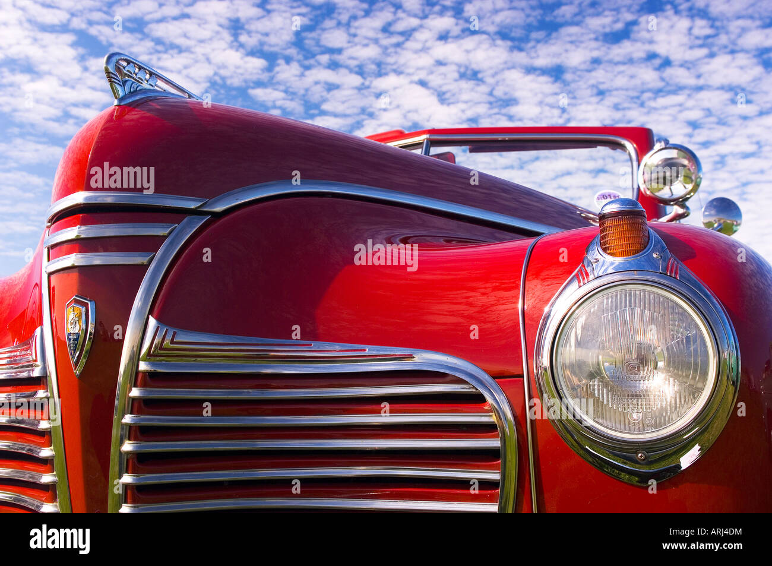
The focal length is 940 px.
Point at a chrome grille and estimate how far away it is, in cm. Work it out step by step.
Pixel: (309, 429)
Edge pixels: (121, 417), (513, 439)
Apparent size = sqrt((513 - 121)^2 + (439 - 417)^2) = 393 px
Physical size: about 45.9 cm
Distance from the camera = focal length * physical size / apparent size = 940 * 45.9 / 393 = 109.8 cm
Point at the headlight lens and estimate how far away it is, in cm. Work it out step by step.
Pixel: (635, 362)
Edge pixels: (557, 341), (713, 382)
Apparent size = sqrt((713 - 557)^2 + (382 - 341)^2) = 161 px
Physical size: about 16.8 cm
Distance from the camera = focal length * physical size / apparent size = 940 * 16.8 / 161 = 98.1 cm
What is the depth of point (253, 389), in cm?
112.2
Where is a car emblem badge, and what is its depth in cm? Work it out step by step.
Pixel: (79, 331)
Edge pixels: (78, 376), (80, 296)
Apparent size = sqrt((80 - 78)^2 + (376 - 296)^2) = 80 px
Physical size: about 10.0 cm
Distance from the camera = focal length * physical size / apparent size = 940 * 10.0 / 80 = 117.5 cm
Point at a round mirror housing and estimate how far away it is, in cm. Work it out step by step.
Pixel: (670, 174)
Edge pixels: (638, 175), (702, 171)
Apparent size = sqrt((702 - 638)^2 + (175 - 171)^2) = 64 px
Physical size: about 12.4 cm
Distance from the camera = focal length * physical size / apparent size = 940 * 12.4 / 64 = 182.1 cm
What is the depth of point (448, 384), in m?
1.07
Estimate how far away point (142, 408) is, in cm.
113.1
